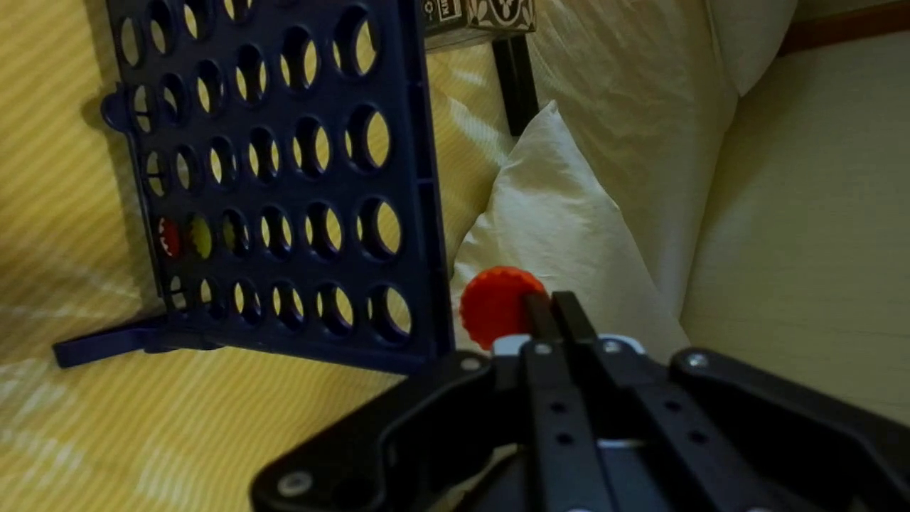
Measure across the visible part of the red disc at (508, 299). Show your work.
Actual size ≈ 3.0 cm
Edges: (461, 321), (542, 285)
Apparent size = √((542 - 461)² + (321 - 285)²) = 89 px
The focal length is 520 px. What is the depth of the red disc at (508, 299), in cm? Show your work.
Depth = focal length × actual size / apparent size = 520 × 3.0 / 89 = 17.5 cm
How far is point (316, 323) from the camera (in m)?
0.23
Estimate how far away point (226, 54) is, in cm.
23.4
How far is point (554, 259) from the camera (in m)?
0.52
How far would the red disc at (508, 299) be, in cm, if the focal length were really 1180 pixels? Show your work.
Depth = focal length × actual size / apparent size = 1180 × 3.0 / 89 = 39.8 cm
